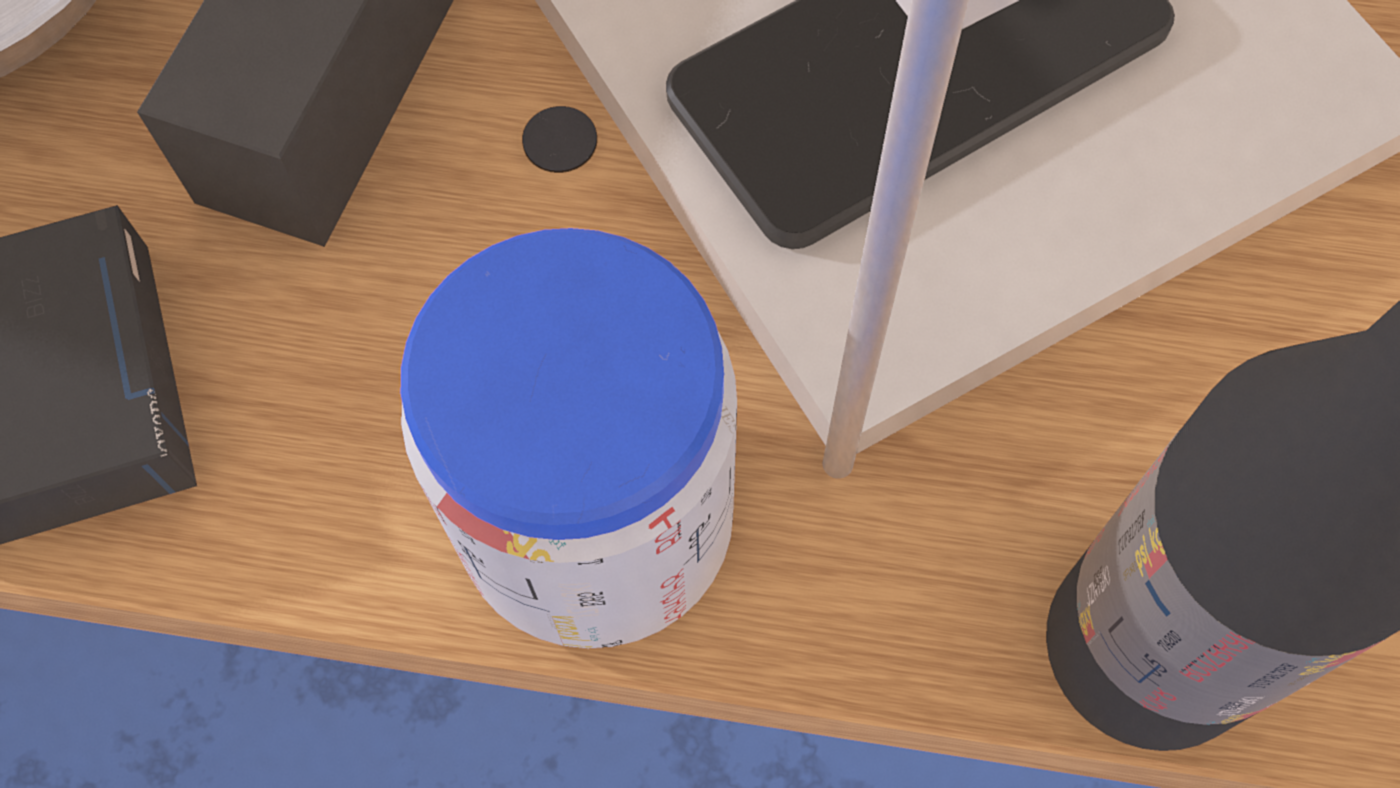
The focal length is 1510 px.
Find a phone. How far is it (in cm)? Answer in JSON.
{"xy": [834, 86], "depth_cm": 47.1}
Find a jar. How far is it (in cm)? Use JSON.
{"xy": [575, 433], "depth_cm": 33.6}
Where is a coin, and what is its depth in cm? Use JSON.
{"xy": [559, 139], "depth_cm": 49.2}
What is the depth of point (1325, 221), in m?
0.480
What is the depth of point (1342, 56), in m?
0.484
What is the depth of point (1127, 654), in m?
0.365
